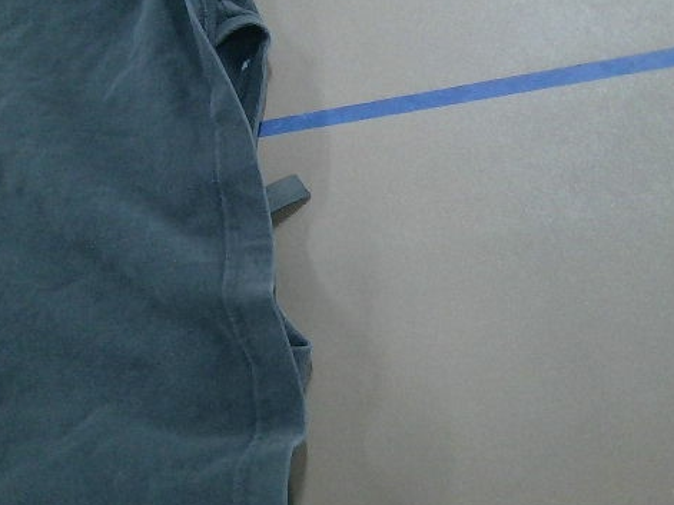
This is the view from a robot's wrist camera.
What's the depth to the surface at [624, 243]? I'd estimate 284 millimeters.
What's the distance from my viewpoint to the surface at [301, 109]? Roughly 355 millimeters.
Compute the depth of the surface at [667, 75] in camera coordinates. 309 millimeters.
